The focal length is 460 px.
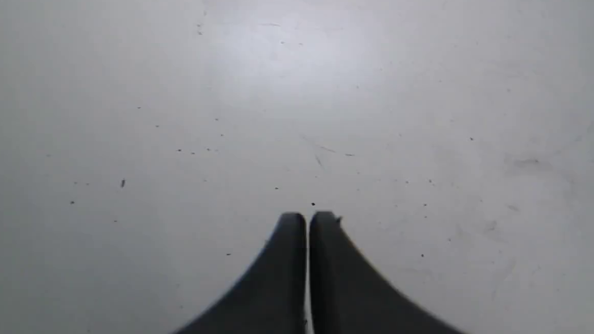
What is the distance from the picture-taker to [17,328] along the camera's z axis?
256 mm

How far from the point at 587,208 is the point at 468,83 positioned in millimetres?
98

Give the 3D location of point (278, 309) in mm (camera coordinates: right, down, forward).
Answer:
(-3, 22, 73)

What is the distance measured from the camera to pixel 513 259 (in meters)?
0.265

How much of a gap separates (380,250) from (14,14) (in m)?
0.269

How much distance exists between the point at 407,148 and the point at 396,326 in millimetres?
218

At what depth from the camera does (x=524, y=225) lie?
0.880ft

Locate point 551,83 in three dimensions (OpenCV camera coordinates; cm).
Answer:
(15.8, -5.2, 28.5)

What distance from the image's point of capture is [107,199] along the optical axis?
0.883 ft

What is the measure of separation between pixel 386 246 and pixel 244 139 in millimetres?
103

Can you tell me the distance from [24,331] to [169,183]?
10.7 centimetres

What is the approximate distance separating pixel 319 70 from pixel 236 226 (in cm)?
10.8

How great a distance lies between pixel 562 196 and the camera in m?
0.271

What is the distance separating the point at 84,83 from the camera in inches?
11.12

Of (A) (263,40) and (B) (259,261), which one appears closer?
(B) (259,261)

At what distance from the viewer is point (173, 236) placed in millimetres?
265

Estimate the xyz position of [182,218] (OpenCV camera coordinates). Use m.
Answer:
(-0.065, 0.029, 0.267)

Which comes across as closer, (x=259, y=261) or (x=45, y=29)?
(x=259, y=261)

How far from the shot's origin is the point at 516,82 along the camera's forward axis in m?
0.285

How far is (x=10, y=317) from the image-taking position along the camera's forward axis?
257 mm
